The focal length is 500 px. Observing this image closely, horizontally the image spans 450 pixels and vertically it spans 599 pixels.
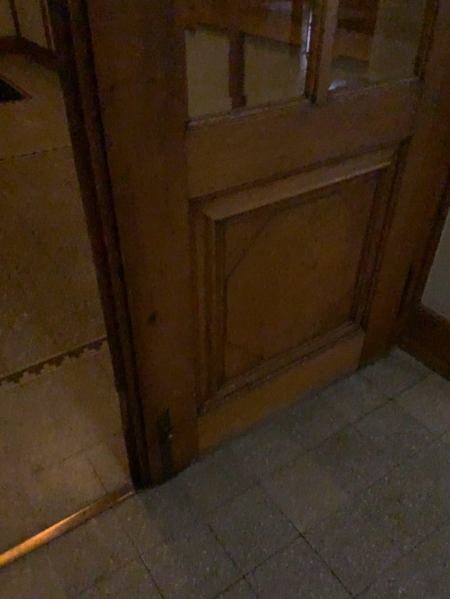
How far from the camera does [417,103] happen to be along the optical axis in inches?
53.2

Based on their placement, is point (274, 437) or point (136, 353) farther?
point (274, 437)

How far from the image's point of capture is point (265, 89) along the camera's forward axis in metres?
2.98

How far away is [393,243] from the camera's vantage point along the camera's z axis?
1622 mm

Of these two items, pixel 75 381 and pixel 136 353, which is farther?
pixel 75 381

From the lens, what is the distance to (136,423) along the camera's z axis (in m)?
1.38

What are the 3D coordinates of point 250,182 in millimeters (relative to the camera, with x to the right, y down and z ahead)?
(62, -256, 1152)

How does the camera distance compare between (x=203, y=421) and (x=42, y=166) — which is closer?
(x=203, y=421)

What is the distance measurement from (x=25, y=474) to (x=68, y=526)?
246mm

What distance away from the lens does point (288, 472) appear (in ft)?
5.10

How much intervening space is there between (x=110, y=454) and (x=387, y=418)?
945 mm

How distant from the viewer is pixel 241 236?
123 cm

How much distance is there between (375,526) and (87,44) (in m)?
1.39

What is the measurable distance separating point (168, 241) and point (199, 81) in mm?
2685

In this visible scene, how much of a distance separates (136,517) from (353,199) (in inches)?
43.4

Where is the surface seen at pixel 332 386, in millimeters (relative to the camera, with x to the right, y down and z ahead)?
(402, 344, 1844)

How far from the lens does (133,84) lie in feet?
2.84

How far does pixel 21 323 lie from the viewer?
2172 millimetres

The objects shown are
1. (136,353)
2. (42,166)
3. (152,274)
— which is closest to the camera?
(152,274)

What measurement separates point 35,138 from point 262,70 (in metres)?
2.15

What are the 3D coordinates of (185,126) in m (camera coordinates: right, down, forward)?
(-0.08, -0.33, 0.98)

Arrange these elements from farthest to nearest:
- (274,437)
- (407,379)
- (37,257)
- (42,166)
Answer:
(42,166)
(37,257)
(407,379)
(274,437)

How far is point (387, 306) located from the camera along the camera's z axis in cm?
182
